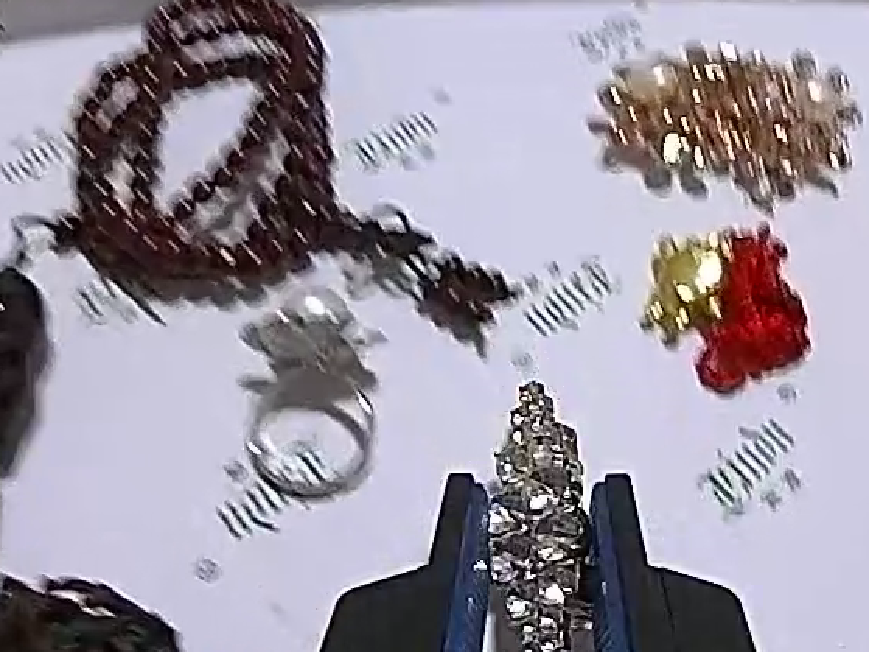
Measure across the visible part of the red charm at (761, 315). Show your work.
Physical size ≈ 2.4 cm
Edge pixels: (746, 381), (779, 245)
Apparent size = √((779 - 746)² + (381 - 245)²) = 140 px
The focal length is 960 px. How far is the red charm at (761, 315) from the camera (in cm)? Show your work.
Distance = focal length · physical size / apparent size = 960 · 2.4 / 140 = 16.5 cm
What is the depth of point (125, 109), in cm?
16.6
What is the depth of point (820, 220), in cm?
17.8
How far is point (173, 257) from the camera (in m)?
0.15
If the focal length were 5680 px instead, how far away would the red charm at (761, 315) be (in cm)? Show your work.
Distance = focal length · physical size / apparent size = 5680 · 2.4 / 140 = 97.4 cm
